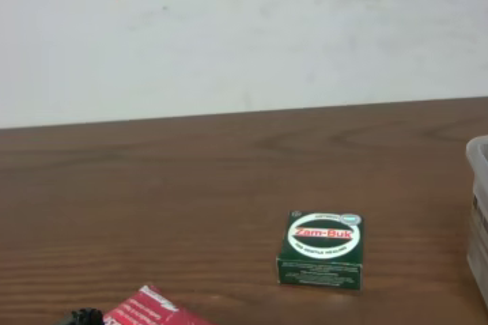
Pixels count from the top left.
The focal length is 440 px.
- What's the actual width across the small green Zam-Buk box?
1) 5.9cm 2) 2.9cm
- 1
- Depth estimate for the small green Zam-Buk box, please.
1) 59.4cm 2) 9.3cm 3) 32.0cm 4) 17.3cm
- 3
